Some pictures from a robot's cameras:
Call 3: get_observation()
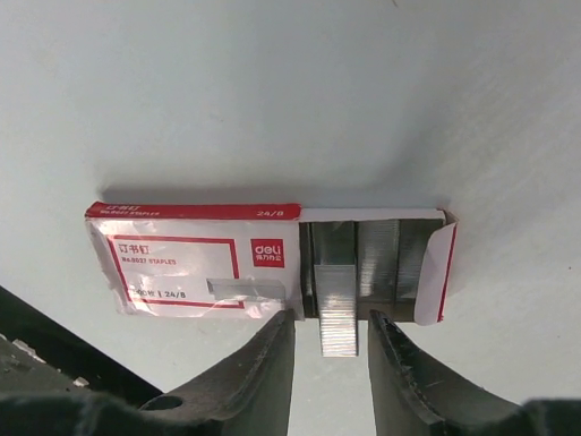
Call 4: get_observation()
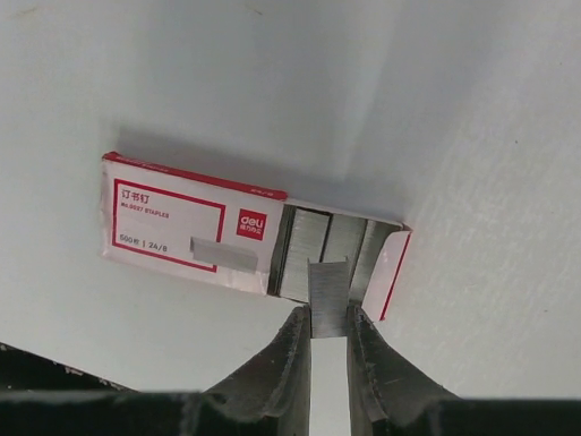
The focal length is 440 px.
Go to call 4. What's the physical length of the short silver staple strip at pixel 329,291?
0.025 metres
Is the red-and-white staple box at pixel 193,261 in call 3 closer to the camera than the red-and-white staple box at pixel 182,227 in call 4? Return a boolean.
true
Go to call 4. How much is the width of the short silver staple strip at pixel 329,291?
0.013 metres
